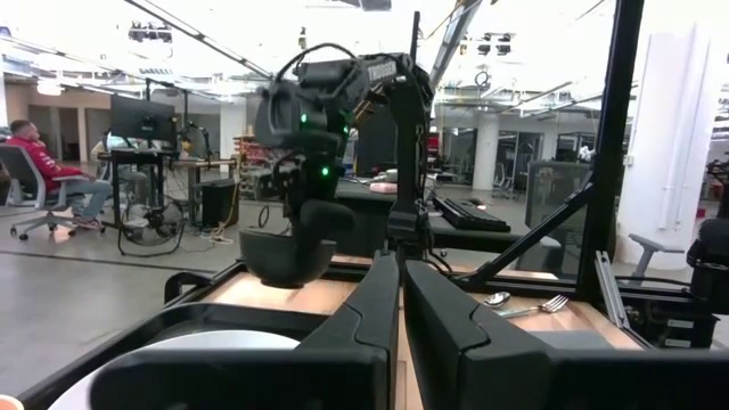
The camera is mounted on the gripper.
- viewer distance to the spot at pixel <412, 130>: 69.3cm
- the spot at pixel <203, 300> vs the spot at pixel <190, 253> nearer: the spot at pixel <203, 300>
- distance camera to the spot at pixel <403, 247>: 75.9cm
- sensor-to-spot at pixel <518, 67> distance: 465.2cm
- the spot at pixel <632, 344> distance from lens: 60.3cm
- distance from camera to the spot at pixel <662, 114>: 319.5cm
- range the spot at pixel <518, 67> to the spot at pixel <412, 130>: 466.2cm
